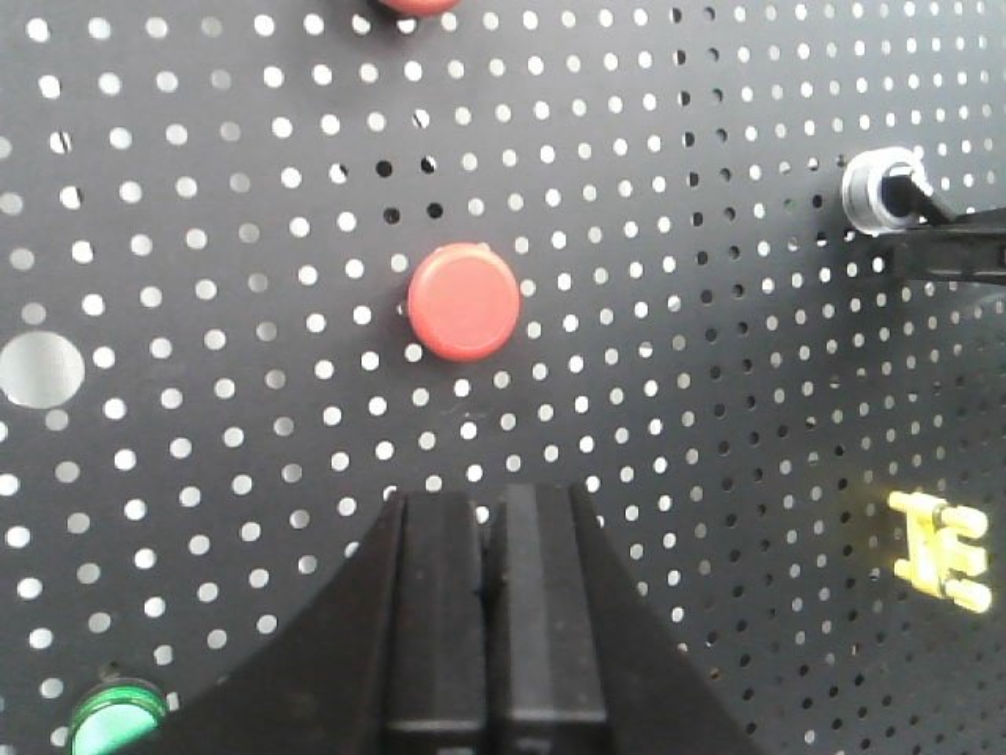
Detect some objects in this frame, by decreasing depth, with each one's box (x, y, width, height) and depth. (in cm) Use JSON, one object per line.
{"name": "yellow plastic part", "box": [888, 491, 104, 122], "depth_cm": 33.4}
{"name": "red round button", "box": [407, 242, 113, 120], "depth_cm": 25.6}
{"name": "black pegboard", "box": [0, 0, 1006, 755], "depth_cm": 24.5}
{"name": "green round button", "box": [71, 684, 96, 71], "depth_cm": 23.1}

